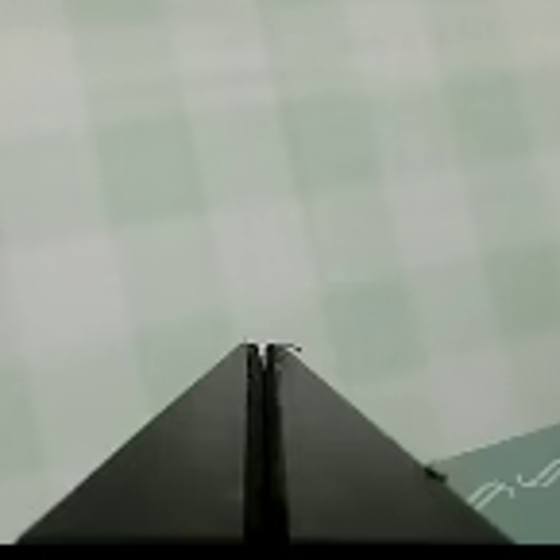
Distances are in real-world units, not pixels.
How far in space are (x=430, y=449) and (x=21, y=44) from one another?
0.225m

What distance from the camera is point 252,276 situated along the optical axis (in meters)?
0.361

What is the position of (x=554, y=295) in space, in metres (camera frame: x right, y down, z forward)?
(0.121, 0.007, 0.409)

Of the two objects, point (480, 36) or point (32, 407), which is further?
point (480, 36)

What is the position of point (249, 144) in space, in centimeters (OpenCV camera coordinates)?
(-1.2, -5.4, 36.6)

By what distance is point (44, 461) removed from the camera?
0.327 m

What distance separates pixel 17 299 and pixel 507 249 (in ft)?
0.679

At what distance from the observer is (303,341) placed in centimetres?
36.6

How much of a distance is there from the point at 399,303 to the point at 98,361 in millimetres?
125

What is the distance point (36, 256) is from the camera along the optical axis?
33.3cm

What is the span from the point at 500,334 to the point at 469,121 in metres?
0.093

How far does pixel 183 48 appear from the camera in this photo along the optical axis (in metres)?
0.361

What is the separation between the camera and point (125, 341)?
1.119ft

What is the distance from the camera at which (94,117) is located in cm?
34.6

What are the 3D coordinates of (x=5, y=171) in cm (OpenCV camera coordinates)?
(-9.9, -3.9, 33.2)

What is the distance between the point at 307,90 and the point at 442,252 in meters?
0.089

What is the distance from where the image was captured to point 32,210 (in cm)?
33.4

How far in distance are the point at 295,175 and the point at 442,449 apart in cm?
12.7

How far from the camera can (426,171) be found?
394 mm

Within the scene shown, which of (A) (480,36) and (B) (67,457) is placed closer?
(B) (67,457)
